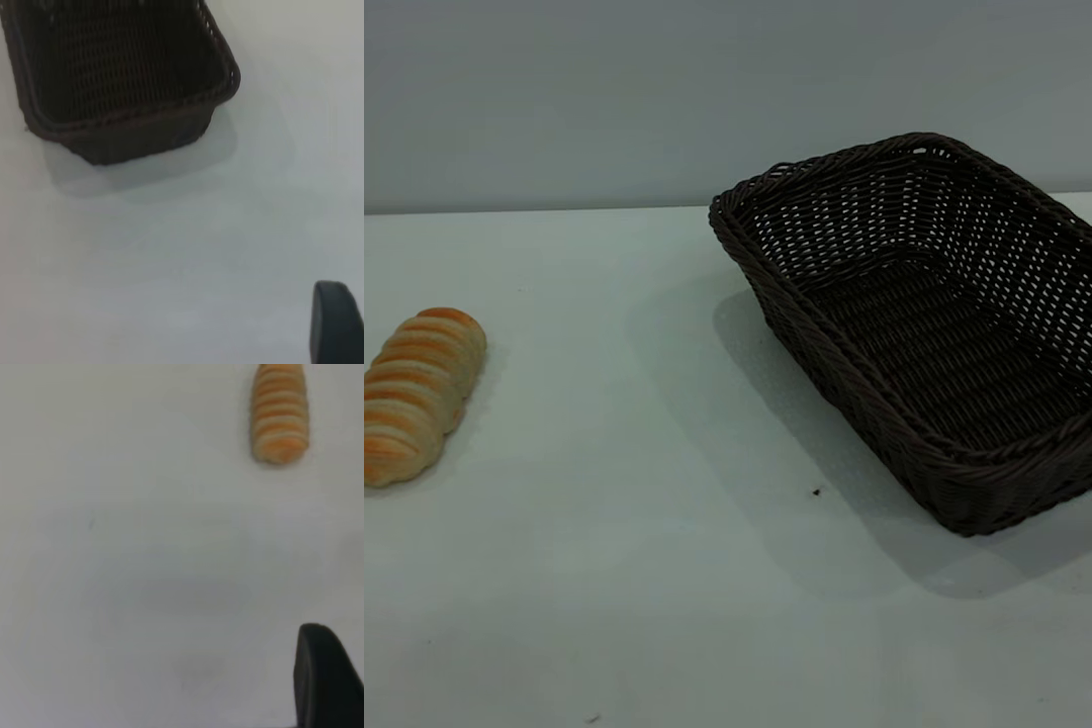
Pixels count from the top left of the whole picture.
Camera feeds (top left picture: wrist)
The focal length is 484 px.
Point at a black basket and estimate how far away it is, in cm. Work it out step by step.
Location: (124, 129)
Edges: (15, 82), (239, 82)
Size in pixels = 239 - 15 = 224 px
Physical size ~ 19.7 cm
Depth = focal length * physical size / size in pixels = 484 * 19.7 / 224 = 42.6 cm
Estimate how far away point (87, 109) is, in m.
0.537
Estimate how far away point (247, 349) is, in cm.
43.1
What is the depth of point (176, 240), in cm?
47.9
